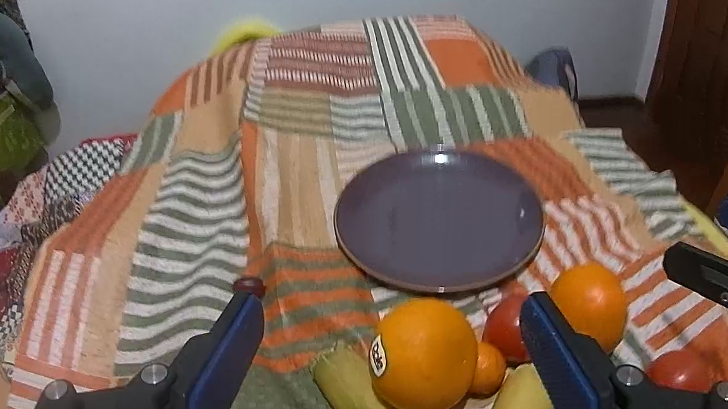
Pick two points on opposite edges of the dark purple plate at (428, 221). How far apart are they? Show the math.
Real size ≈ 19.1 cm
Edge pixels: (334, 221), (543, 221)
Size in the image = 543 − 334 = 209 px
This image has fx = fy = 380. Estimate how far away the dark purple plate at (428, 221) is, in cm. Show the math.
Depth = focal length × real size / size in the image = 380 × 19.1 / 209 = 34.7 cm
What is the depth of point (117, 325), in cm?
25.0
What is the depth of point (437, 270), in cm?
30.2
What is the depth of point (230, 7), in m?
1.144
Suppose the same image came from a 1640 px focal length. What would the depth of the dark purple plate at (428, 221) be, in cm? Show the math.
Depth = focal length × real size / size in the image = 1640 × 19.1 / 209 = 149.9 cm
